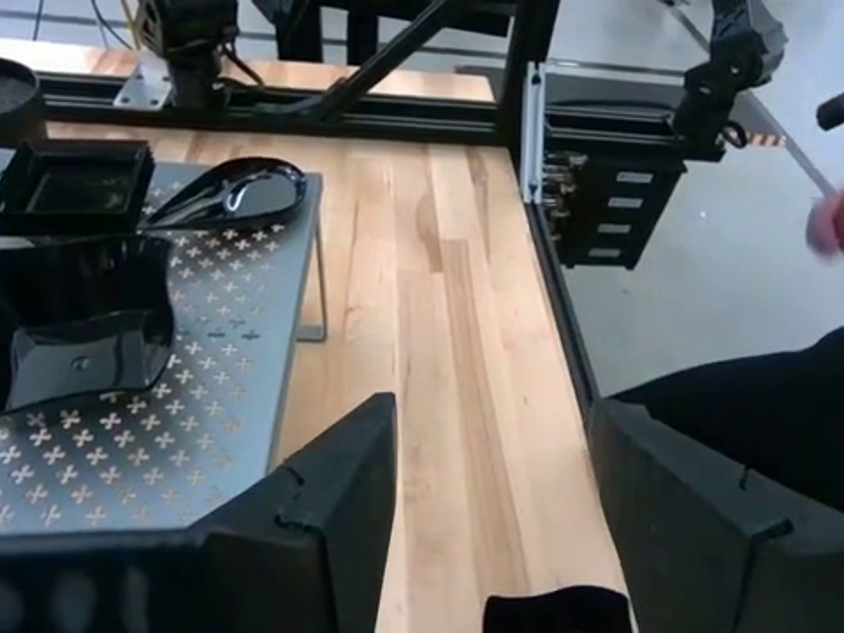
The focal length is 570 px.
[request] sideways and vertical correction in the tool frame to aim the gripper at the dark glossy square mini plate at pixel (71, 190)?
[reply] Shift 200 mm to the left and 21 mm up.
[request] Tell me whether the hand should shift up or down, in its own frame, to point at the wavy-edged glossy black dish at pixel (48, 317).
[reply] To aim directly at the wavy-edged glossy black dish at pixel (48, 317), the end effector must shift, in its own frame, down.
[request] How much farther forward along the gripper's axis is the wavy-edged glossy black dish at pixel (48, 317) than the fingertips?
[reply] 142 mm forward.
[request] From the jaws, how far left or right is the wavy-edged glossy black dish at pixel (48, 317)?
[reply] That's 191 mm to the left.
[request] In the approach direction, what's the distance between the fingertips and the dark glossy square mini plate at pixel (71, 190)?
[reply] 190 mm from the fingertips.
